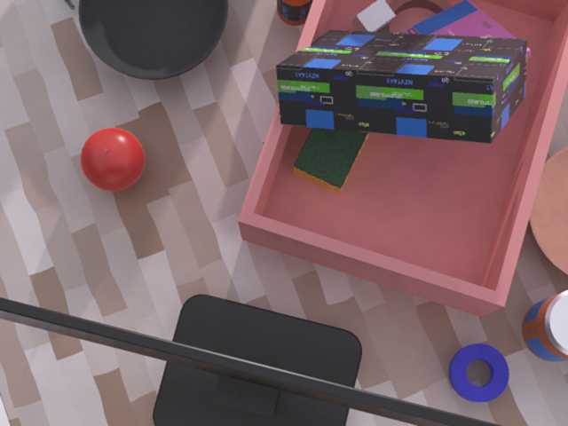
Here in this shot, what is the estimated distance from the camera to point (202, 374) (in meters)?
1.10

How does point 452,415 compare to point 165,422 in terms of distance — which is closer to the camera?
point 452,415

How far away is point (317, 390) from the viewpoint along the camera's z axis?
0.61 m

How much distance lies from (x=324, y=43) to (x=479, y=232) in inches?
11.67

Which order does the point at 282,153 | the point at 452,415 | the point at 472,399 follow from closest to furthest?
the point at 452,415 → the point at 472,399 → the point at 282,153

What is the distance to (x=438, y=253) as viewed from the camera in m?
1.14

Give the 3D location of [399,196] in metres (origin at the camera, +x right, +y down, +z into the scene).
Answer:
(0.141, -0.020, 1.154)

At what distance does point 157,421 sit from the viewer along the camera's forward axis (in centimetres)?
109.4

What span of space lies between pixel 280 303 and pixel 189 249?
12.7 cm

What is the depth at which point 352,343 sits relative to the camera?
1.11 m

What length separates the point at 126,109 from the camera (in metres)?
1.18

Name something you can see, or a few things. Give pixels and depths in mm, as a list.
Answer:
- box [405,84]: 956 mm
- sponge [329,157]: 1122 mm

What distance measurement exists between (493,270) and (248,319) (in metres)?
0.29

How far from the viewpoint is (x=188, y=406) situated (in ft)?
3.60

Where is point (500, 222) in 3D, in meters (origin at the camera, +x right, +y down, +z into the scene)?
(0.256, 0.011, 1.119)

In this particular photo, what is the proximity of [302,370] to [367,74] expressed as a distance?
1.174 feet

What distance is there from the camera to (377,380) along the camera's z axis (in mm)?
1113

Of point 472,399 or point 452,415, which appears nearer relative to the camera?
point 452,415
